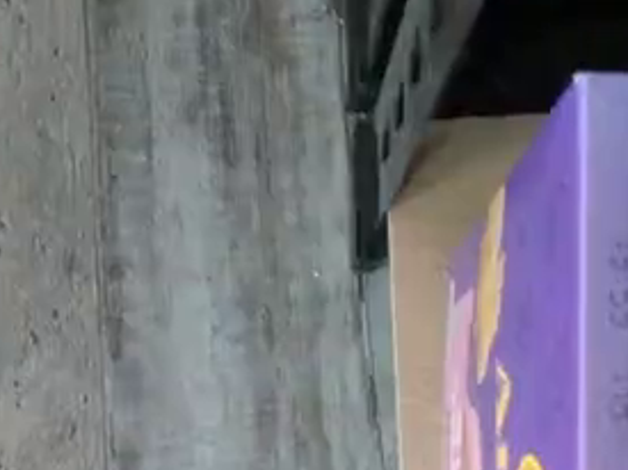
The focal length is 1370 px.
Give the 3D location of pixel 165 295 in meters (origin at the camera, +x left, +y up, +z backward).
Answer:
(0.049, -0.020, -0.454)

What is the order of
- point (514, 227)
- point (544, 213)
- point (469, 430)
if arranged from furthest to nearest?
1. point (469, 430)
2. point (514, 227)
3. point (544, 213)

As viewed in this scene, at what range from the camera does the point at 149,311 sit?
45.3 centimetres

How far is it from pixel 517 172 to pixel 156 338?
0.770ft

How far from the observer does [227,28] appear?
471 millimetres

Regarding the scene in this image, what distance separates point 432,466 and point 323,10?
176 mm

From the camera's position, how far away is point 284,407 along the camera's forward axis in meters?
0.449

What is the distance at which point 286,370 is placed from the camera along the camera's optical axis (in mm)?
452

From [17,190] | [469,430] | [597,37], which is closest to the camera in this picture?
[469,430]

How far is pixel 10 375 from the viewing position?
0.446 metres

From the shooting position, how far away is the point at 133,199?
1.506 ft

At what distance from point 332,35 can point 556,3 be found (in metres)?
0.149

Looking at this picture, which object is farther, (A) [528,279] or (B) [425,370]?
(B) [425,370]

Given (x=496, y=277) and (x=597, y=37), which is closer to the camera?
(x=496, y=277)

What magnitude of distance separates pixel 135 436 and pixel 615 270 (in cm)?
28.6

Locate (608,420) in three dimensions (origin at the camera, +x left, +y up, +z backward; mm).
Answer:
(-38, -24, -179)

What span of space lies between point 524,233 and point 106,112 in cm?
26.3

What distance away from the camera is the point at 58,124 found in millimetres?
462

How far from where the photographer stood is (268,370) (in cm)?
45.1

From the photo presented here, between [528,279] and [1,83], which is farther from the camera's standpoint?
[1,83]

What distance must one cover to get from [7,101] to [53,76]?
0.017 metres

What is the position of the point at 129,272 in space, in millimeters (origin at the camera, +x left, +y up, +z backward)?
(61, -12, -454)

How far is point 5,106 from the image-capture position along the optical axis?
462 mm
